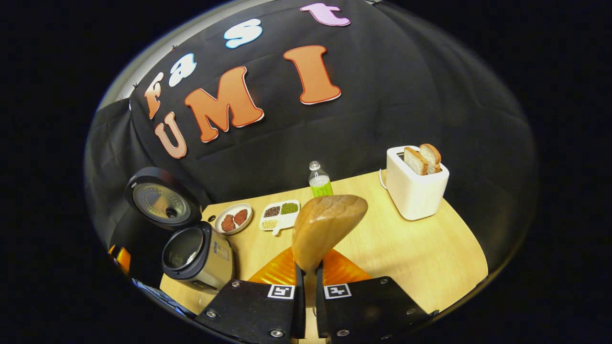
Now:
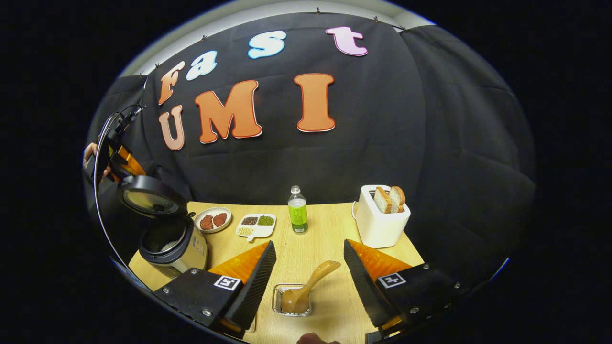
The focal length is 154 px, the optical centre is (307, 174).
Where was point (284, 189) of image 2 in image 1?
[302, 170]
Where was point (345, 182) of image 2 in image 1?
[366, 150]
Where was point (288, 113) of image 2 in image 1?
[287, 89]
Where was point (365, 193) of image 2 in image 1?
[393, 157]
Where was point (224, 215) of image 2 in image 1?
[244, 211]
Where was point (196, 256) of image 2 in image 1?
[221, 263]
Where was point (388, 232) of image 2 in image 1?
[429, 197]
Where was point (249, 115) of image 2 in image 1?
[245, 101]
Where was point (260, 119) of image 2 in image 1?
[259, 102]
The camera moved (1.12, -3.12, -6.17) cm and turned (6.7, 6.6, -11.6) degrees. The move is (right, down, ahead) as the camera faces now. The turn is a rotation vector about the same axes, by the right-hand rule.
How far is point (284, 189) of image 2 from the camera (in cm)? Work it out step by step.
Same point in image 1: (302, 170)
Lens distortion: small
With the camera's turn undone = (302, 170) rotated by (-6.7, -6.6, 11.6) degrees = (283, 185)
Parallax in y = 185 - 189 = -4 px, too small to triangulate
Depth by eye ≈ 72.7 cm
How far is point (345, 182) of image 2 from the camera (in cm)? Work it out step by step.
Same point in image 1: (366, 150)
Lens distortion: small
With the camera's turn undone = (366, 150) rotated by (-6.7, -6.6, 11.6) degrees = (348, 179)
Parallax in x = 348 - 345 = 3 px, too small to triangulate
Depth by eye ≈ 69.3 cm
